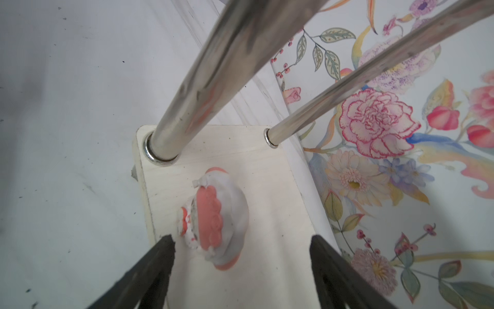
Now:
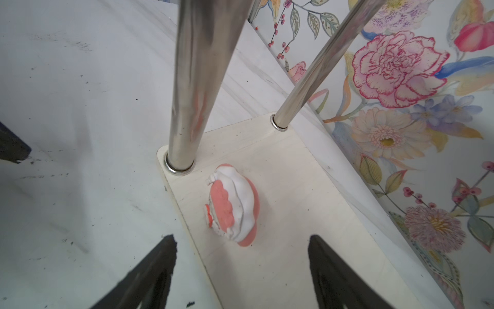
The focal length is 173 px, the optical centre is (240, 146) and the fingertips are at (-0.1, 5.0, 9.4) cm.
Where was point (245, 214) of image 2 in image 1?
[235, 235]
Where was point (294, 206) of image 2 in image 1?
[270, 229]
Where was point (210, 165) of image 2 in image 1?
[195, 162]
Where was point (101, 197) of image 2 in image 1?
[43, 162]
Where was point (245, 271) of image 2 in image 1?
[206, 294]
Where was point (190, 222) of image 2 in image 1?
[157, 225]
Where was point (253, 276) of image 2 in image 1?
[214, 302]
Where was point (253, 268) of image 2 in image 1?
[217, 292]
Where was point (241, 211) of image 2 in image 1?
[231, 231]
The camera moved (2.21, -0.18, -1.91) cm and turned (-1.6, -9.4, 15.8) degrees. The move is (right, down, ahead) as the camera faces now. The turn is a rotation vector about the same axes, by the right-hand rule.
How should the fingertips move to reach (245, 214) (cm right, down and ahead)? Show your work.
Same point in image 1: (235, 235)
Lens distortion: small
Corrected for the turn = (235, 235) rotated by (1.6, 9.4, -15.8) degrees = (287, 225)
Shift in x = 287 - 245 = 42 px
Pixels from centre = 287 - 240 = 47 px
Depth = (focal length * move right - pixels from centre * move ahead) / shift = (173 * 2.21 - 47 * (-1.91)) / 42 = (382.33 - (-89.77)) / 42 = 472.1 / 42 = 11.2 cm
Right of the camera ~ 0.3 cm
Down from the camera ~ 4.1 cm
From the fingertips = (right, down, depth) - fingertips = (0.3, 4.1, 11.2) - (-0.1, 5.0, 9.4) = (0.4, -0.9, 1.8) cm
Would the fingertips close on that exact spot? no
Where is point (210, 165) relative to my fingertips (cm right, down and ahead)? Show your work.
Same point in image 1: (195, 162)
Lens distortion: small
Corrected for the turn = (195, 162) rotated by (1.6, 9.4, -15.8) degrees = (229, 164)
Shift in x = 229 - 210 = 19 px
Pixels from centre = 229 - 240 = -11 px
Depth = (focal length * move right - pixels from centre * move ahead) / shift = (173 * 2.21 - (-11) * (-1.91)) / 19 = (382.33 - 21.01) / 19 = 361.32 / 19 = 19.0 cm
Right of the camera = (x - centre x) * depth / focal length = (210 - 240) * 19.0 / 173 = -3.3 cm
Down from the camera = (y - centre y) * depth / focal length = (165 - 146) * 19.0 / 173 = 2.1 cm
From the fingertips = (right, down, depth) - fingertips = (-3.3, 2.1, 19.0) - (-0.1, 5.0, 9.4) = (-3.2, -2.9, 9.6) cm
Would the fingertips close on that exact spot? no
